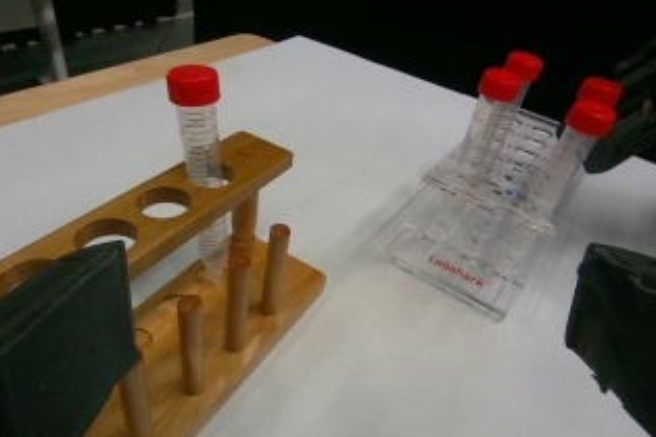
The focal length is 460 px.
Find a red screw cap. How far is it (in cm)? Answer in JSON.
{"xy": [191, 80], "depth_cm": 17.7}
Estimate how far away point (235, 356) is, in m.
0.223
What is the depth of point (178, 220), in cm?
18.5
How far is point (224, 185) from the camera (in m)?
0.223
